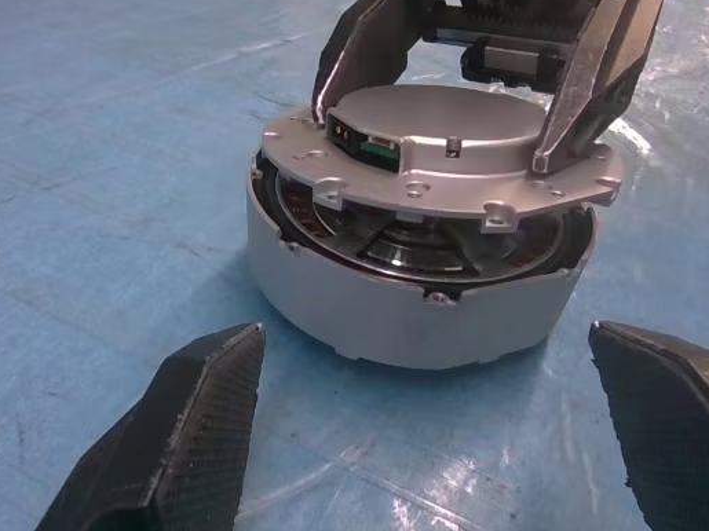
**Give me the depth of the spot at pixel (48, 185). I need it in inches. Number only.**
7.4

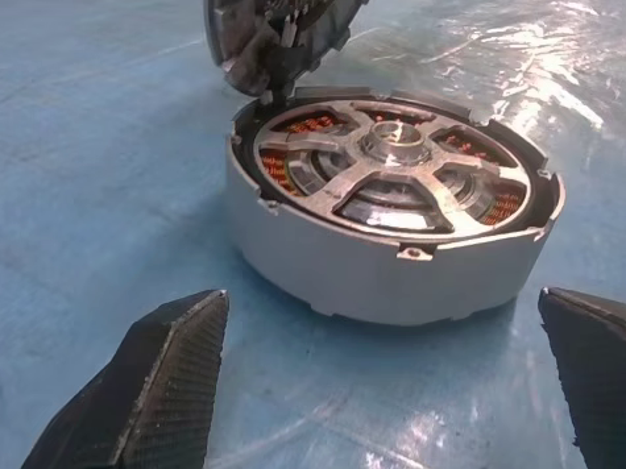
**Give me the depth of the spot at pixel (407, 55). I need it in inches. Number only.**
12.6

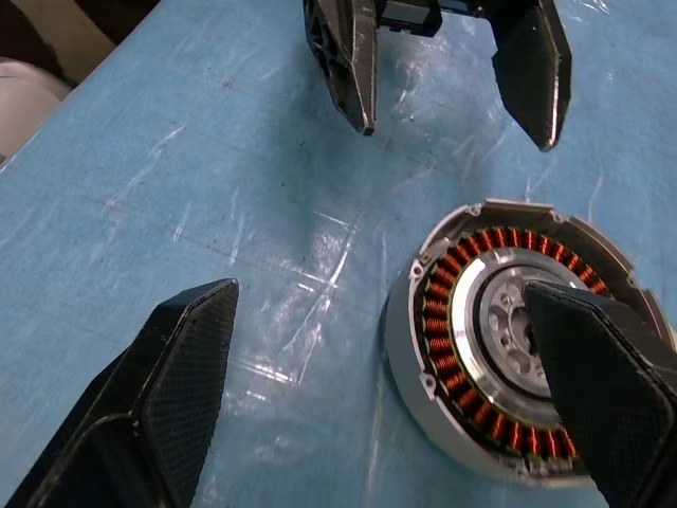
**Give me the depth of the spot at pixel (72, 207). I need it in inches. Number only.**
5.7

